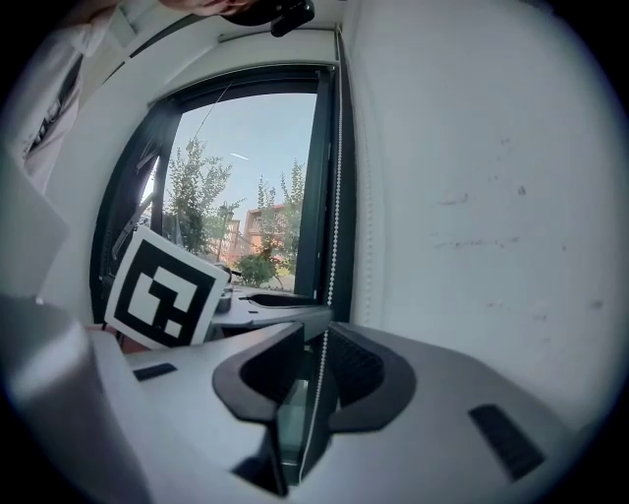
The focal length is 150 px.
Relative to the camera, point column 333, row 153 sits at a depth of 9 in.
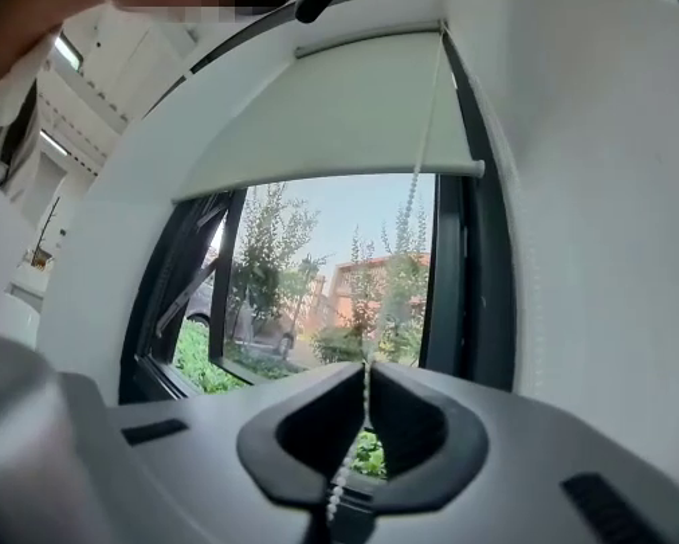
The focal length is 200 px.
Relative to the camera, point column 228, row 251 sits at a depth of 26 in.
